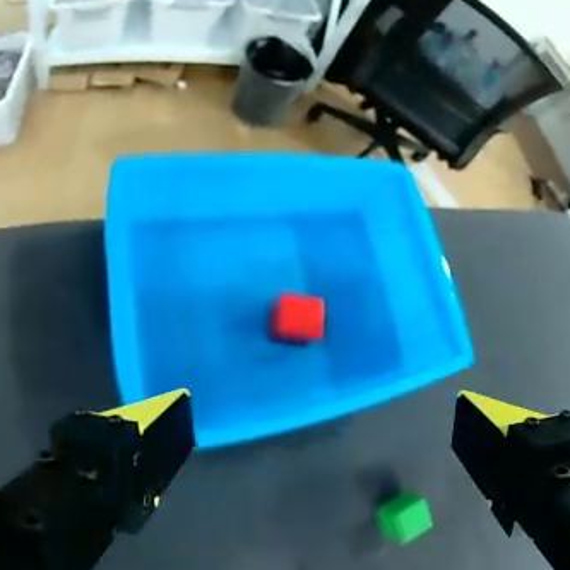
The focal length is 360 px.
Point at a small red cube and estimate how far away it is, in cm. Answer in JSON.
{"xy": [296, 317], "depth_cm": 24.0}
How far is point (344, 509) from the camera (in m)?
0.230
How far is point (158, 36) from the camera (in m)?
0.970
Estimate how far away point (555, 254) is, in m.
0.502
